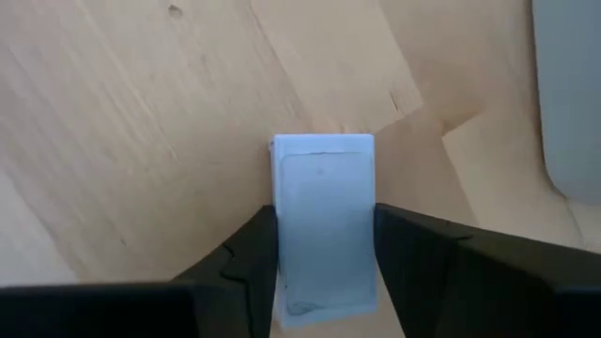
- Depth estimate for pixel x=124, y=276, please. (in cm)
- 10.2 cm.
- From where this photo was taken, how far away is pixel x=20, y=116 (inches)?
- 3.7 in.
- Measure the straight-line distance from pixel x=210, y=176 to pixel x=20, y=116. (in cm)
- 6.0 cm.
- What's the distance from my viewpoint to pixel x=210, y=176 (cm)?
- 10.7 cm.
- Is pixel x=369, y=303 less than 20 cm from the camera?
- Yes.
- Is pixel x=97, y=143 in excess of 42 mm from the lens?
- Yes.
